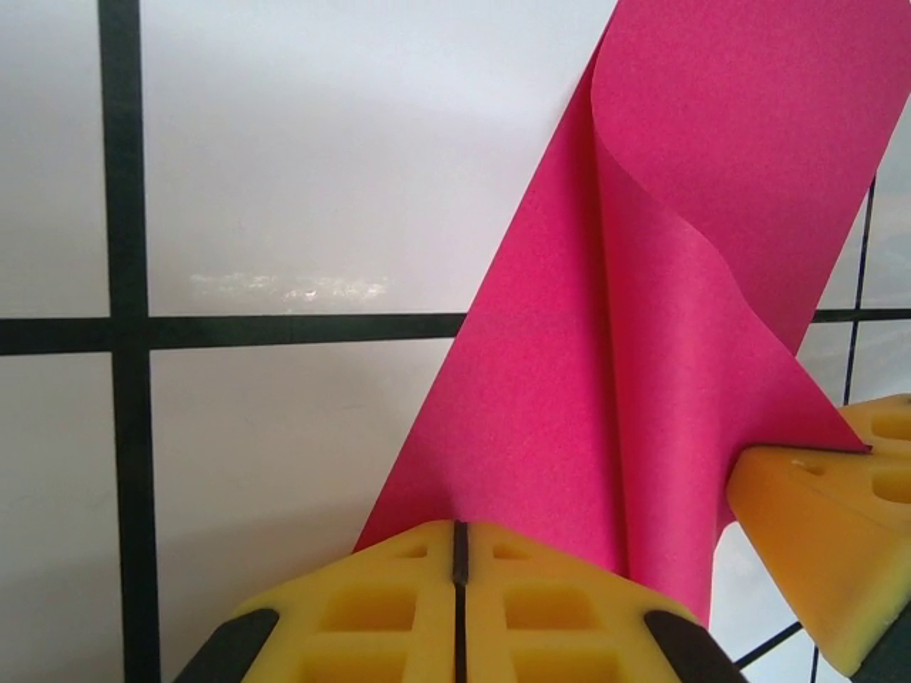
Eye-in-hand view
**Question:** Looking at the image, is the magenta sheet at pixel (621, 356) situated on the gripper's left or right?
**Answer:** Right

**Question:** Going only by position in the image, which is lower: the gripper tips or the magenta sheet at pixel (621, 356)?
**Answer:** The gripper tips

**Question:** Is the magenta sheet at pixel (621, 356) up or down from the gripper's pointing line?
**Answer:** Up

